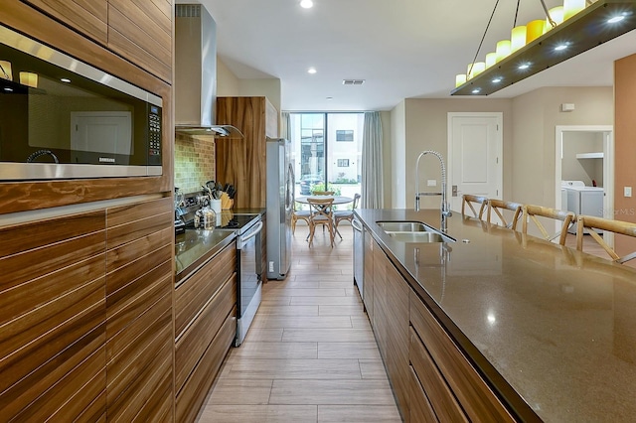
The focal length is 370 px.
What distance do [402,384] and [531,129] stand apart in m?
6.04

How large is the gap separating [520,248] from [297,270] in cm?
334

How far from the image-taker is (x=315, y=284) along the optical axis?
429 cm

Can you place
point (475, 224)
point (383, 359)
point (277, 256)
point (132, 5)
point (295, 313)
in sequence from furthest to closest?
point (277, 256), point (295, 313), point (475, 224), point (383, 359), point (132, 5)

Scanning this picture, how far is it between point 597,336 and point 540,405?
0.38 m

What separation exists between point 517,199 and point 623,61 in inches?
110

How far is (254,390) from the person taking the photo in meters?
2.15

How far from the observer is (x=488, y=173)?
688cm

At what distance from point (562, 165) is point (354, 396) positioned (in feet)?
27.0

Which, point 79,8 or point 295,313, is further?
point 295,313

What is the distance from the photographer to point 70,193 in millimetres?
853

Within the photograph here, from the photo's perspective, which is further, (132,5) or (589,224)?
(589,224)

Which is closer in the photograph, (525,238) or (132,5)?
(132,5)

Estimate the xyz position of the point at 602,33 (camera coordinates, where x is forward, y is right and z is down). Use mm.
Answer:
(1820, 1406, -881)

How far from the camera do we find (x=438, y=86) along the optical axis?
19.3ft

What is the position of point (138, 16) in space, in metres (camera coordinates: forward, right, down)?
(1.17, -0.57, -0.62)

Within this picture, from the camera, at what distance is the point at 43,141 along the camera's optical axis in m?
0.78

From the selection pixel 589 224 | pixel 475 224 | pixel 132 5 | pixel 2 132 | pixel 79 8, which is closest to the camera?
pixel 2 132

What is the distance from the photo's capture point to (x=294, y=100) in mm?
7086

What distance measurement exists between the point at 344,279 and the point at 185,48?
2971 millimetres

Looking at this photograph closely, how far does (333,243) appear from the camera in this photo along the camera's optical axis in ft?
21.9

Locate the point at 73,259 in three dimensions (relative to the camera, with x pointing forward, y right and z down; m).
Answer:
(0.85, -0.57, 0.11)

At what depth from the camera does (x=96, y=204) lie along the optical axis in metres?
0.97
